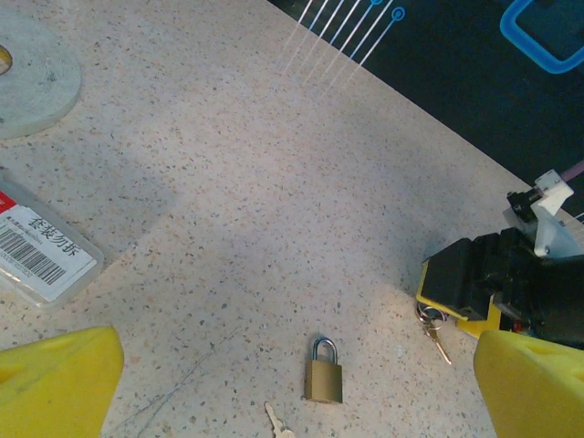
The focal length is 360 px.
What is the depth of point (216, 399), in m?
0.204
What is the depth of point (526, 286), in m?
0.241
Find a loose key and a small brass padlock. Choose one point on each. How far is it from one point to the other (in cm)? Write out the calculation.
Loose key: pixel (276, 422), depth: about 21.2 cm
Small brass padlock: pixel (324, 378), depth: about 23.3 cm
Offset across the image: about 3.6 cm
Depth offset = 23.3 - 21.2 = 2.1 cm
Total distance = sqrt(offset across the image^2 + depth offset^2) = sqrt(3.6^2 + 2.1^2) = 4.2 cm
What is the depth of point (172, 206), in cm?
25.6
